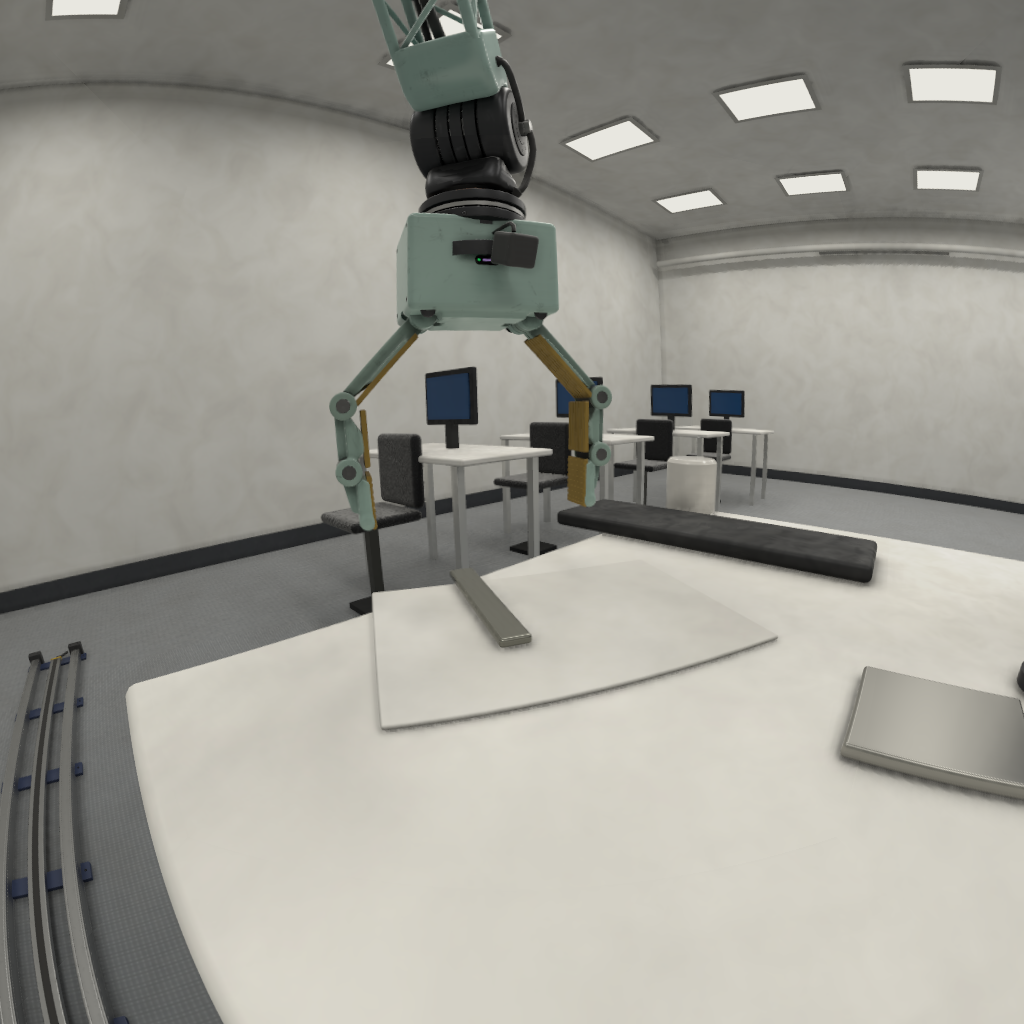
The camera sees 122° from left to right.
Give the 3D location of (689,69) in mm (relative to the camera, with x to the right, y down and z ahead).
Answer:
(1321, -3293, 2318)

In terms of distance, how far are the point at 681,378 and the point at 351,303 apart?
502.7cm

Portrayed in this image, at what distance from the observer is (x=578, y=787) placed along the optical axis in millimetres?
206

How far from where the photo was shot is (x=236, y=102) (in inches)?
88.14

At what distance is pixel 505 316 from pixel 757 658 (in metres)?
0.32

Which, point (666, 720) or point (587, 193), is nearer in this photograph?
point (666, 720)

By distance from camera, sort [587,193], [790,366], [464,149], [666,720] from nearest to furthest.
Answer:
[666,720], [464,149], [587,193], [790,366]

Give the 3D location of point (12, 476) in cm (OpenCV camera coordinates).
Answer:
(-304.8, -21.7, 178.6)

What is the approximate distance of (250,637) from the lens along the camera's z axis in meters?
1.87

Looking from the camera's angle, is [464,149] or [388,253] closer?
[464,149]

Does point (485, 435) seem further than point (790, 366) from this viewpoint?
No

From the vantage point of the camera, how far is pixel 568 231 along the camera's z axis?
4995 millimetres

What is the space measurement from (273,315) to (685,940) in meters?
3.67

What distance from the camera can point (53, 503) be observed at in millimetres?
2020

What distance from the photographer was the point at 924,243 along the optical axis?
354.8 cm

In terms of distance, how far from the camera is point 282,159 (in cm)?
265.6

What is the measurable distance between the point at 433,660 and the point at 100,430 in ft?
10.53

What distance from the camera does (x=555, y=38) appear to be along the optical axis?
212.8 cm

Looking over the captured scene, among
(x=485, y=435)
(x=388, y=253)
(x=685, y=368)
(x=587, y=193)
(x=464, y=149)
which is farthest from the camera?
(x=685, y=368)

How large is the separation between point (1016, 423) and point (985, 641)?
6479mm

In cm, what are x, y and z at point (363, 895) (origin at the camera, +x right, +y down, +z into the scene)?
(-5.8, 15.1, 14.0)

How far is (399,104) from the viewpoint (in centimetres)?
288.3

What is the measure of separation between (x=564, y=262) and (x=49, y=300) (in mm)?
5001
